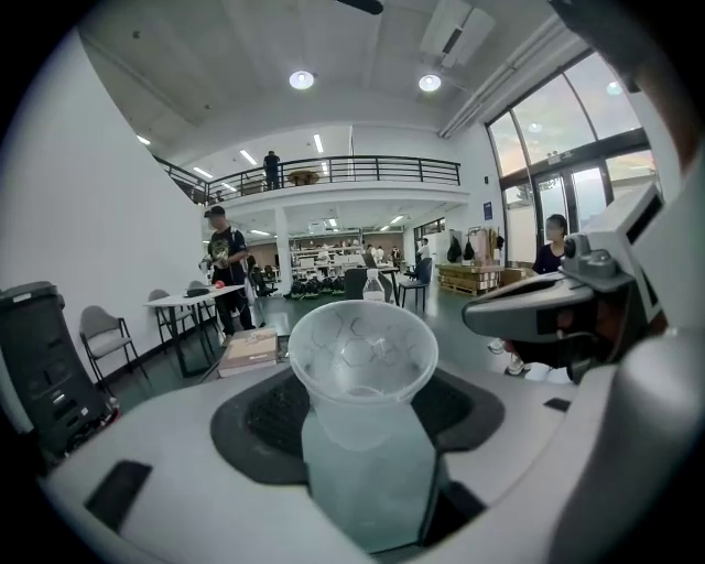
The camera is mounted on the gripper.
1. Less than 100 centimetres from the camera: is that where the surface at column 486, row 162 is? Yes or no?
no
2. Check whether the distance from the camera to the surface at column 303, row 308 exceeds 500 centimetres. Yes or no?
no
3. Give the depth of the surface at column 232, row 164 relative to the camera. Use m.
3.938 metres from the camera.
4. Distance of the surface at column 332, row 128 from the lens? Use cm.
Approximately 359.0 centimetres.
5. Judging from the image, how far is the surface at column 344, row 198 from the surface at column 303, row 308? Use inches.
My estimate is 106.7 inches.
